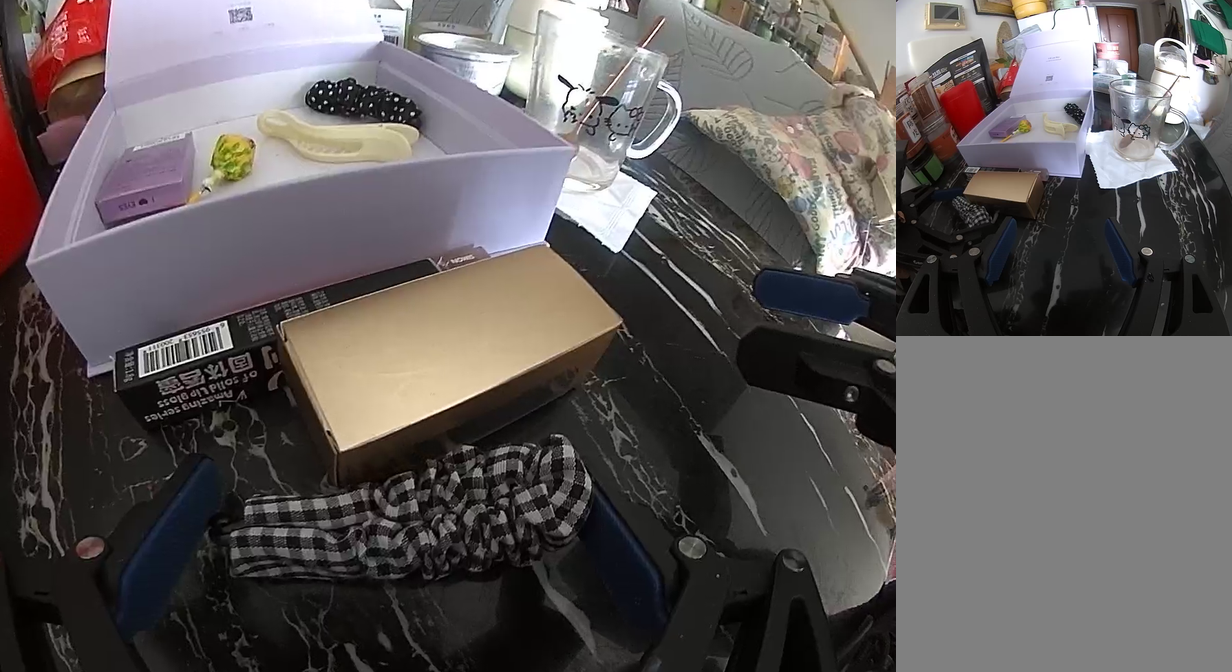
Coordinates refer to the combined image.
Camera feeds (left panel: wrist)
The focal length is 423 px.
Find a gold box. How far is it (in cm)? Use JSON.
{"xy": [444, 351], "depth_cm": 11.2}
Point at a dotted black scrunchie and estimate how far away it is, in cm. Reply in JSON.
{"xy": [365, 99], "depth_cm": 26.8}
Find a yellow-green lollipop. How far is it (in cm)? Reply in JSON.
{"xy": [232, 152], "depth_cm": 20.9}
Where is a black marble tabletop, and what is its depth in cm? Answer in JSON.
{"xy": [650, 364], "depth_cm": 16.2}
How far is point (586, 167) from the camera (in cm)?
23.3
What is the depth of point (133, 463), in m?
0.12
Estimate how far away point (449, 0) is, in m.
0.56
